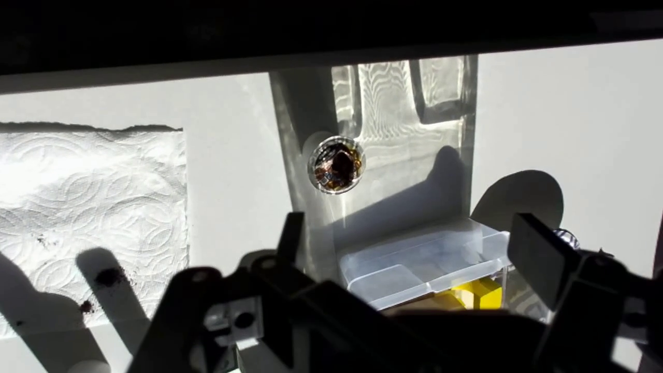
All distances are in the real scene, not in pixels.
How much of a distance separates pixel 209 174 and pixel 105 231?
94 mm

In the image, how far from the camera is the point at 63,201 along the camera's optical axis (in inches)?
11.53

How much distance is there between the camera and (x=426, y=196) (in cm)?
40.4

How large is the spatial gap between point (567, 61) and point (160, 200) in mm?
417

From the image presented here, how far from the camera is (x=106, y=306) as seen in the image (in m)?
0.34

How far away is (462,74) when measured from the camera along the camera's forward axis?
0.36 m

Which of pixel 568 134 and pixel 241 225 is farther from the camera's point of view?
pixel 568 134

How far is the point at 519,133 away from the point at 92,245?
0.42m

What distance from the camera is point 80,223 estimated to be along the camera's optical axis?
0.990 feet

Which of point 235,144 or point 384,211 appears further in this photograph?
point 384,211

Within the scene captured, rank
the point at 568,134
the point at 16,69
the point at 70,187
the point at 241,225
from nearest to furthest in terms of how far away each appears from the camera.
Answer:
the point at 16,69 < the point at 70,187 < the point at 241,225 < the point at 568,134

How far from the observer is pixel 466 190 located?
16.49 inches

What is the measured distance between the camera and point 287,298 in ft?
0.32

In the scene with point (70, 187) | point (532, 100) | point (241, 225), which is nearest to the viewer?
point (70, 187)

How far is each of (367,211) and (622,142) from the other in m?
0.34

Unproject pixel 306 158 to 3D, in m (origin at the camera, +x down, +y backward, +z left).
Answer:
(-0.026, -0.333, 0.024)

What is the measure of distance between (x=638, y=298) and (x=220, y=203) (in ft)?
0.96

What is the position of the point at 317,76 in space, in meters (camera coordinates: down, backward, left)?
(-0.094, -0.320, 0.014)

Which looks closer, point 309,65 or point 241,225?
point 309,65

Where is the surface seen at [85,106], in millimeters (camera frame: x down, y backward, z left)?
(-59, -275, 180)

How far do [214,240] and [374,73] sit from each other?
20.8cm

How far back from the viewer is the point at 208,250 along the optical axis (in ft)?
1.14

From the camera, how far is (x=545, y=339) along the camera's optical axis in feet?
0.25
